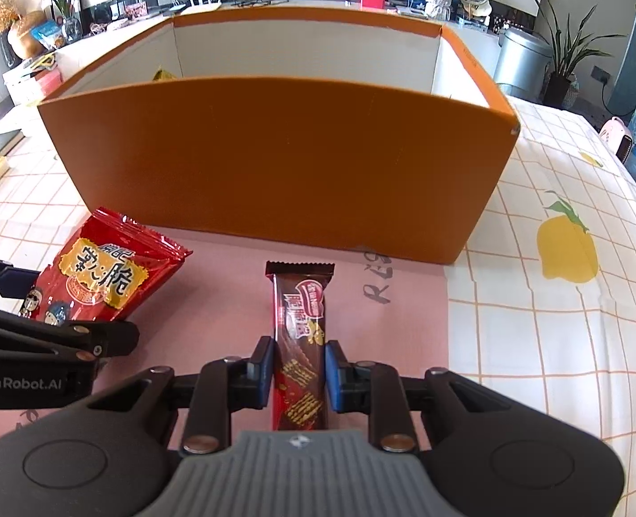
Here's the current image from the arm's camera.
Please estimate how far the spot at pixel x=416, y=295 lies from the chocolate bar located at x=301, y=324. ~9.2 centimeters
Judging by depth only, is the spot at pixel x=416, y=295 nearer to the viewer than the spot at pixel x=326, y=352? No
The spot at pixel x=234, y=14 is how far from the camera? ~26.7 centimeters
